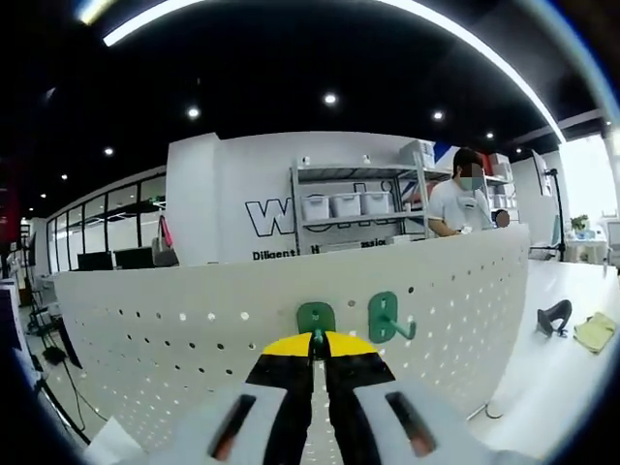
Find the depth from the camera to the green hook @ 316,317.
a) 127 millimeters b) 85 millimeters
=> a
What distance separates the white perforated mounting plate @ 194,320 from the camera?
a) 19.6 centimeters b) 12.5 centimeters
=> b
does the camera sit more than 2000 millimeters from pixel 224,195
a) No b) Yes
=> b
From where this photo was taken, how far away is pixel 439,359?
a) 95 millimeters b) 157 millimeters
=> b
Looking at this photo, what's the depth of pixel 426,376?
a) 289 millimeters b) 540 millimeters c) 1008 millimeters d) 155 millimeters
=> d
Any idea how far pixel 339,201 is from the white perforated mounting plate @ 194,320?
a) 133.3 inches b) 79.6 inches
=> b
